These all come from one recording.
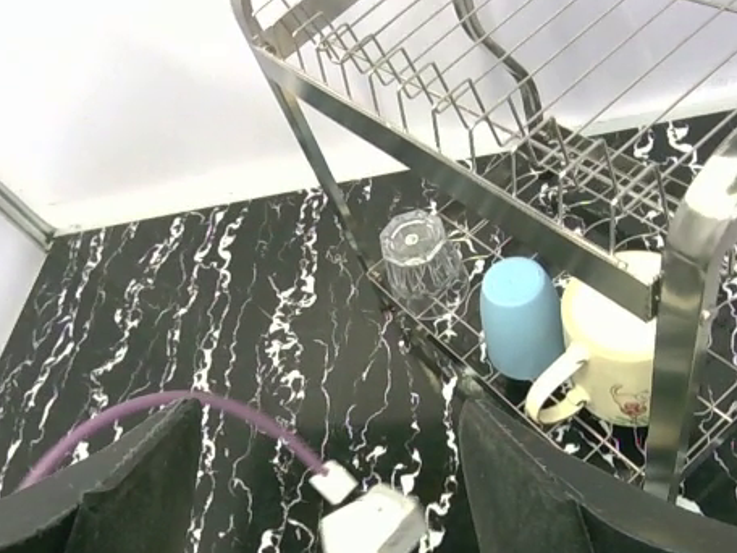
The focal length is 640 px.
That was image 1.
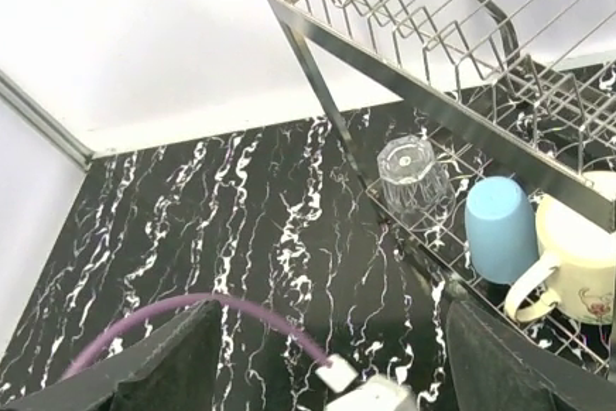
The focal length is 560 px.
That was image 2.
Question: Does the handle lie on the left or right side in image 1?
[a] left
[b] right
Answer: b

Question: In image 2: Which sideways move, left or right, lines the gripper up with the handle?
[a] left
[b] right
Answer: b

